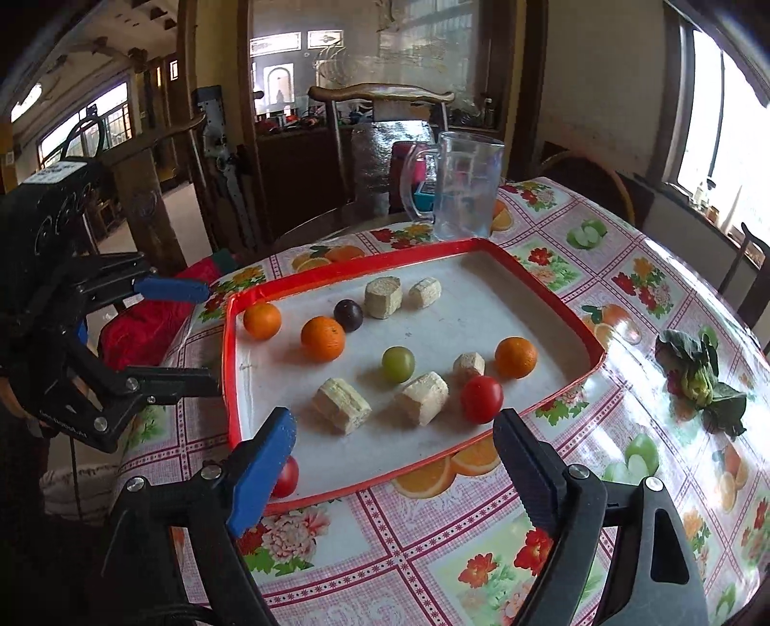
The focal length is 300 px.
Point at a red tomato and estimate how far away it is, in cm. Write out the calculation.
Pixel: (482, 392)
Edge pixels: (460, 399), (503, 399)
Size in pixels = 503 - 460 = 43 px
Physical size ≈ 3.0 cm
Depth = focal length * physical size / size in pixels = 300 * 3.0 / 43 = 20.9 cm
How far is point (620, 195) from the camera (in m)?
1.103
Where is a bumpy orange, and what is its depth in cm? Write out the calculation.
Pixel: (322, 337)
Edge pixels: (309, 319), (338, 356)
Size in pixels = sqrt((338 - 309)^2 + (356 - 319)^2) = 47 px
Physical size ≈ 3.6 cm
Depth = focal length * physical size / size in pixels = 300 * 3.6 / 47 = 23.0 cm
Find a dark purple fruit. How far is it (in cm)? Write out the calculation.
Pixel: (349, 314)
Edge pixels: (338, 302), (359, 326)
Size in pixels = sqrt((359 - 338)^2 + (326 - 302)^2) = 32 px
Physical size ≈ 2.8 cm
Depth = focal length * physical size / size in pixels = 300 * 2.8 / 32 = 26.2 cm
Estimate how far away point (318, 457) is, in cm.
18.2
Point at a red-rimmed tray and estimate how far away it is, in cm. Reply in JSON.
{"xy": [490, 301], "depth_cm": 29.5}
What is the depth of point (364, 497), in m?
0.165
